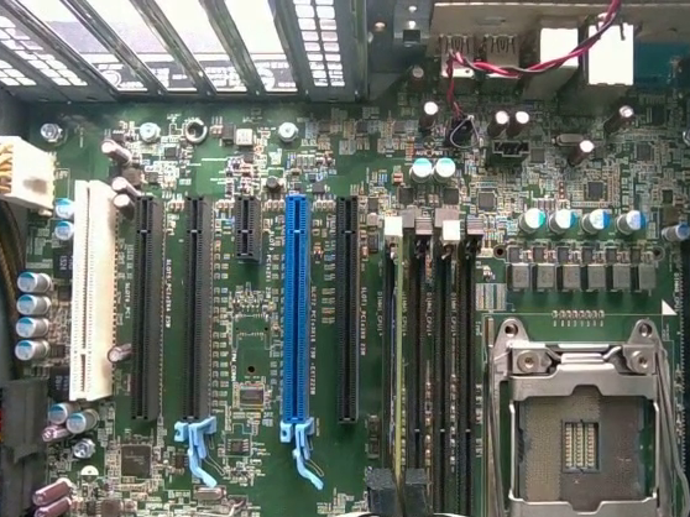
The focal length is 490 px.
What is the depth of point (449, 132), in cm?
19.1
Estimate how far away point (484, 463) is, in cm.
19.9
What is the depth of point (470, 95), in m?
0.204
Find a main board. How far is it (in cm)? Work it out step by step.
Position in the image: (315, 293)
Edge pixels: (48, 345), (681, 331)
Size in the image = sqrt((681 - 48)^2 + (345 - 331)^2) = 633 px
True size ≈ 26.5 cm
Distance = focal length * true size / size in the image = 490 * 26.5 / 633 = 20.5 cm
